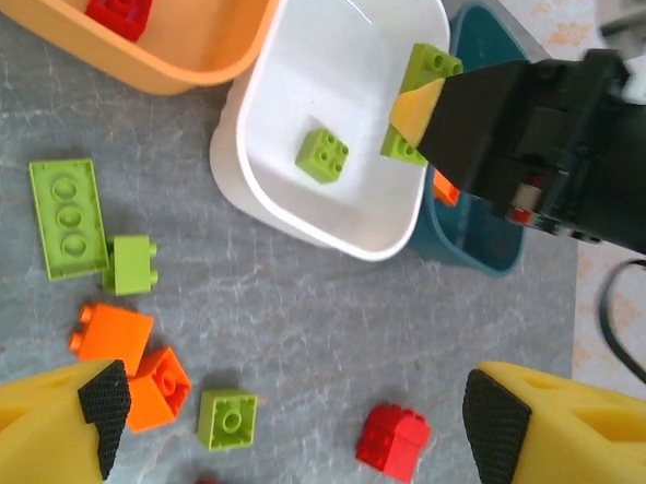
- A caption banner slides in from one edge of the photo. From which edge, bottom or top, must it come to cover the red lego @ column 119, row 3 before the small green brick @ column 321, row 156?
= top
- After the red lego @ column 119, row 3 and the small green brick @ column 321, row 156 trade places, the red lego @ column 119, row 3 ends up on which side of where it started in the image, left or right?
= right
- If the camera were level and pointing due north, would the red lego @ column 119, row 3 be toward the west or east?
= west
